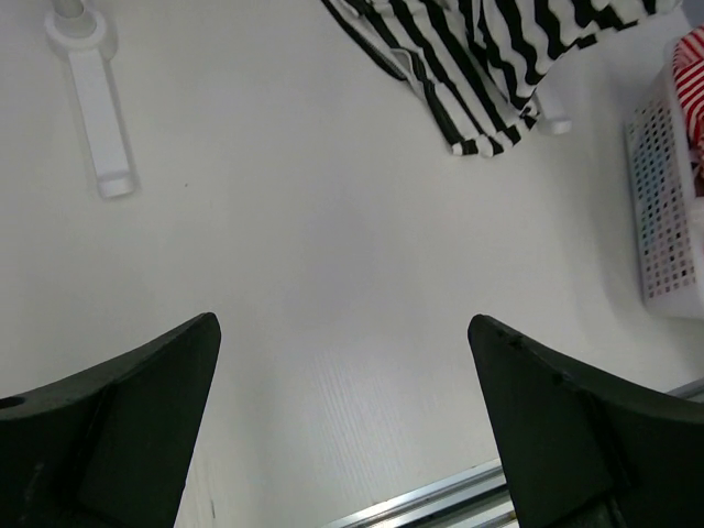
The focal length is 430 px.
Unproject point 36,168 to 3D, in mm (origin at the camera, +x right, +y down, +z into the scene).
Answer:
(-301, -94, 403)

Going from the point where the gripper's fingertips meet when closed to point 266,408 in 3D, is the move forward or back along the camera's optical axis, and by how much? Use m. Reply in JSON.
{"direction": "forward", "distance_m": 0.242}

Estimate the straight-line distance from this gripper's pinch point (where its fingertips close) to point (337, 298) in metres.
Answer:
0.284

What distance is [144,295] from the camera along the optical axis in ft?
1.296

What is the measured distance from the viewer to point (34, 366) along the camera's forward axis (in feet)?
1.186

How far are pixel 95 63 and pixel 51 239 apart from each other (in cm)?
18.2

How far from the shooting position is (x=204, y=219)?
1.394 feet

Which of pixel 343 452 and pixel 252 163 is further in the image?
pixel 252 163

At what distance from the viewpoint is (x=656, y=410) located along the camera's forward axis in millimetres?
67

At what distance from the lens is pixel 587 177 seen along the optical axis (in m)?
0.543

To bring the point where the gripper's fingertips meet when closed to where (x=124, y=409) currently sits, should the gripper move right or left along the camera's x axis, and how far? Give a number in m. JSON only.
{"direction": "left", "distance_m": 0.045}

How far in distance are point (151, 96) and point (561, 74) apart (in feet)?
1.712

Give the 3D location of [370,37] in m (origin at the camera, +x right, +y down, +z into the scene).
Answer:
(0.020, -0.283, 0.524)

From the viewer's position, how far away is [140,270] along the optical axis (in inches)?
15.74

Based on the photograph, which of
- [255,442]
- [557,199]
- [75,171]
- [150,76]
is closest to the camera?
[255,442]

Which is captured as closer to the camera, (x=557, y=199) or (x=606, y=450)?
(x=606, y=450)

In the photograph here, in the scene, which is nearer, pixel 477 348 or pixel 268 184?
pixel 477 348

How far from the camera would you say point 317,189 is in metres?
0.459

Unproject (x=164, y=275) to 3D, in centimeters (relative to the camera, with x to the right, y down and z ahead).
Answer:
(-17.9, 0.7, 40.3)

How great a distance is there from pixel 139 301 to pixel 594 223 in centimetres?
52.0

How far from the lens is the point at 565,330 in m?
0.478

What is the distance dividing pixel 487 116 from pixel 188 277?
39.8 cm

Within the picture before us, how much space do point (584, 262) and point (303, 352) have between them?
1.145 ft

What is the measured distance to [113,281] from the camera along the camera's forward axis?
15.45 inches

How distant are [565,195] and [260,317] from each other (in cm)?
39.6

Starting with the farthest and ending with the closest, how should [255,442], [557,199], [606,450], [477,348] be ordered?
[557,199] → [255,442] → [477,348] → [606,450]

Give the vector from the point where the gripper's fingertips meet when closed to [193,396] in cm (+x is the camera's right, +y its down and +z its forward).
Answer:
(-4.5, 1.8, -2.6)
